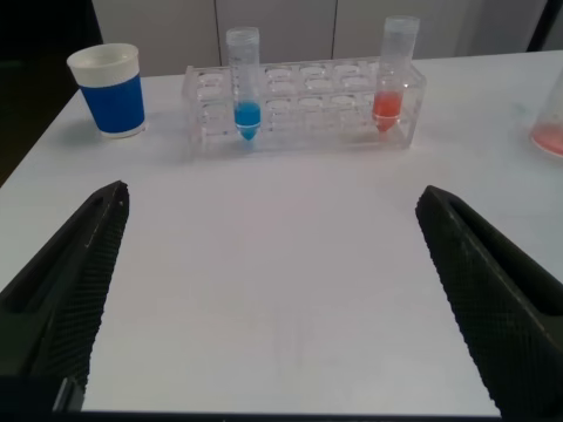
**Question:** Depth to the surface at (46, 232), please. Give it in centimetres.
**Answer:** 32.2

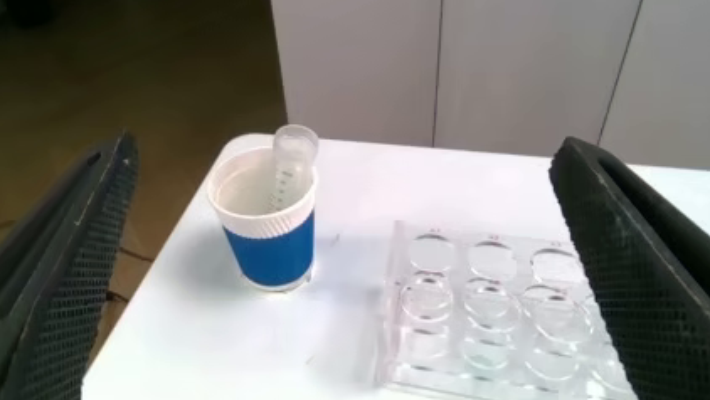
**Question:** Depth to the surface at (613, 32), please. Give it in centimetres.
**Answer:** 121.3

